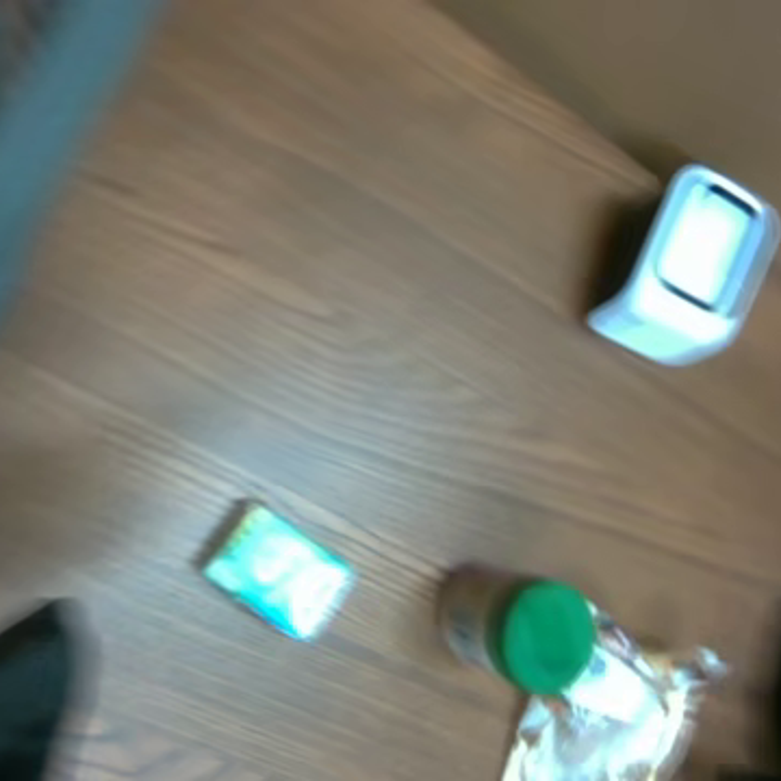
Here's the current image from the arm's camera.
Question: Suppose the white barcode scanner leans over sideways onto the green lid. Which side of the white barcode scanner should be propped, left or right, camera's view?
Answer: left

Question: Which side of the green lid, left or right as the camera sees it, would you poke so that it slides closer to the white barcode scanner?
Answer: left

Question: If objects in the photo were listed from top to bottom, which of the green lid or the white barcode scanner would come earlier?
Answer: the white barcode scanner

